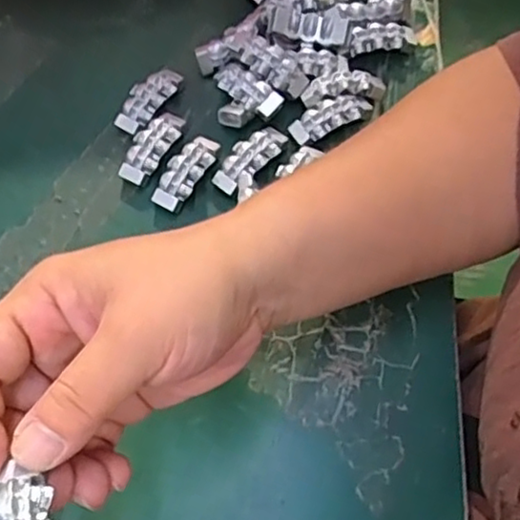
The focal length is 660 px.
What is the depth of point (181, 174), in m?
0.351
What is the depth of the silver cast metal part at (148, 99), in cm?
37.7
